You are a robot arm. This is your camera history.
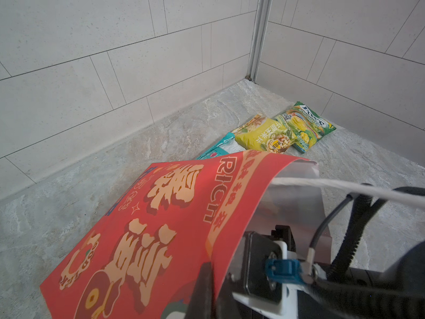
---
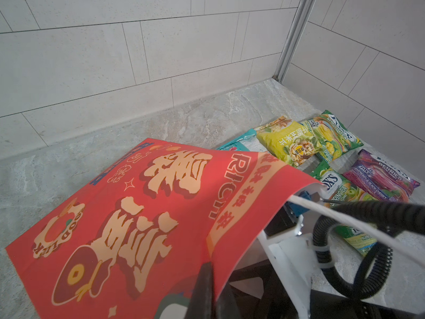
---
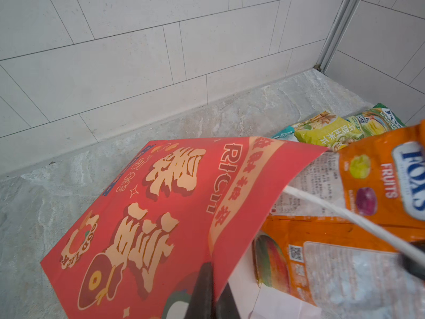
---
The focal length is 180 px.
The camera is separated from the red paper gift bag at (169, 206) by 0.15 m.
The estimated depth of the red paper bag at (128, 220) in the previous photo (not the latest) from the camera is 0.16 m.
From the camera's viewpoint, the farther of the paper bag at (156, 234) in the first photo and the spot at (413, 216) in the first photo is the spot at (413, 216) in the first photo.
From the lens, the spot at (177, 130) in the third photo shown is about 0.46 m away.
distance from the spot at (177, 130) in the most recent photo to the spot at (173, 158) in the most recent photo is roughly 0.28 m
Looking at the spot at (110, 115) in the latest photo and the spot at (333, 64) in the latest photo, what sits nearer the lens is the spot at (110, 115) in the latest photo.
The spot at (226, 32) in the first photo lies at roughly 0.58 m from the camera.
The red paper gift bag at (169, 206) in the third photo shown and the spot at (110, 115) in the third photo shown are 0.40 m apart.
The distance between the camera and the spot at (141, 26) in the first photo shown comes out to 0.42 m.
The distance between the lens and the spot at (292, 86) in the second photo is 0.75 m.
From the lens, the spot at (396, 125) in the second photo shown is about 0.53 m away.
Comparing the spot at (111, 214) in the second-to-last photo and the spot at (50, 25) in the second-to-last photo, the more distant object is the spot at (50, 25) in the second-to-last photo.
